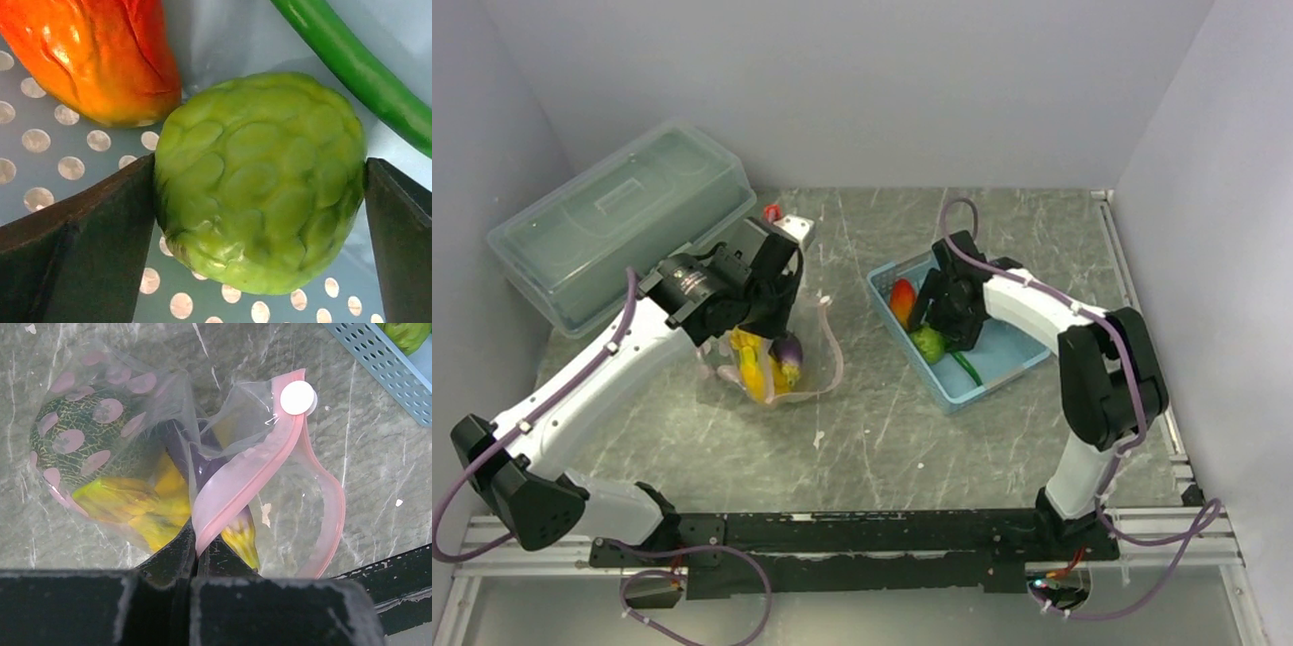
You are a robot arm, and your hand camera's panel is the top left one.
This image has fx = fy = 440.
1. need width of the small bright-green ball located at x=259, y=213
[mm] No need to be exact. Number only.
64
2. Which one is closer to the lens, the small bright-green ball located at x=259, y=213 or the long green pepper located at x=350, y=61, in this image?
small bright-green ball
